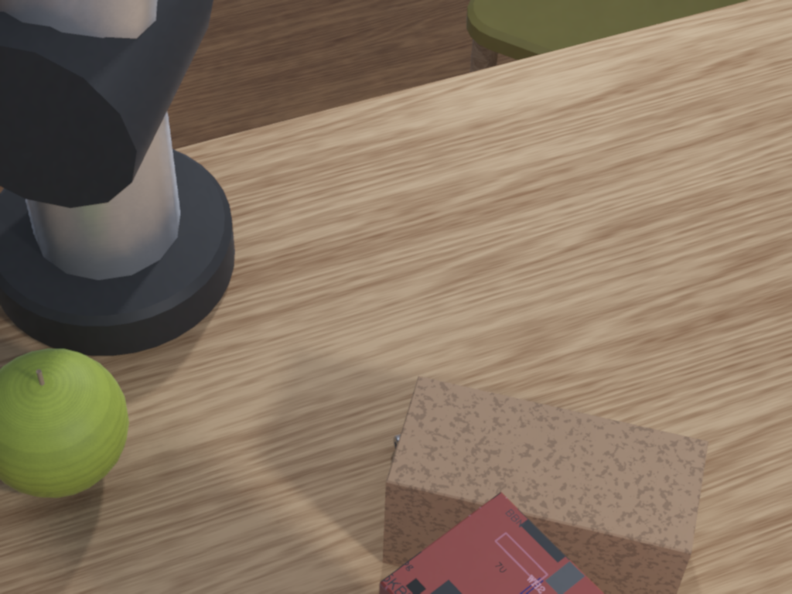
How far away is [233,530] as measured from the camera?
767 millimetres

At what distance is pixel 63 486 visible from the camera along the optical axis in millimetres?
743

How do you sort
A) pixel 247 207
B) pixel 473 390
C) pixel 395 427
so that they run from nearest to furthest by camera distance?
1. pixel 473 390
2. pixel 395 427
3. pixel 247 207

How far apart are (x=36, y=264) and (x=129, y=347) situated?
6.8 centimetres

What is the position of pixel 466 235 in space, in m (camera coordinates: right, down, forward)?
(0.042, -0.036, 0.893)

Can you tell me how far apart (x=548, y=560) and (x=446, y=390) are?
0.165 meters

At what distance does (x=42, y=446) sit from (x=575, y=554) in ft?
0.847

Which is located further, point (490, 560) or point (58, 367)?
point (58, 367)

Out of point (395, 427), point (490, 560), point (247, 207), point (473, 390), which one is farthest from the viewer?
point (247, 207)

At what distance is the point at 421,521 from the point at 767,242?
0.307 m

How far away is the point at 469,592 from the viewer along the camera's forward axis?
1.863 ft

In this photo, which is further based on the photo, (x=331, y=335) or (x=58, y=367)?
(x=331, y=335)

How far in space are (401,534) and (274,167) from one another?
0.927 feet

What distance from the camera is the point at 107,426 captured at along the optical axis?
0.743 m

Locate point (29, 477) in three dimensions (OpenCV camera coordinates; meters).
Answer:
(-0.178, 0.087, 0.735)

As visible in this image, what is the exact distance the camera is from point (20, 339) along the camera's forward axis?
838 millimetres

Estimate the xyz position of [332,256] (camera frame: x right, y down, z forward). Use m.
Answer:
(-0.037, -0.024, 0.881)

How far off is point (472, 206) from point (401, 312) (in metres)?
0.091

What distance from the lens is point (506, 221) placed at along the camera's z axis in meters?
0.901

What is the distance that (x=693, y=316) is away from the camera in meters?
0.860

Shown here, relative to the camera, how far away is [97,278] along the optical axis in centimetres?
81.9

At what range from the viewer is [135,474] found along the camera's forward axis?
786 mm

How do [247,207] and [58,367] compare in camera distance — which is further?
[247,207]
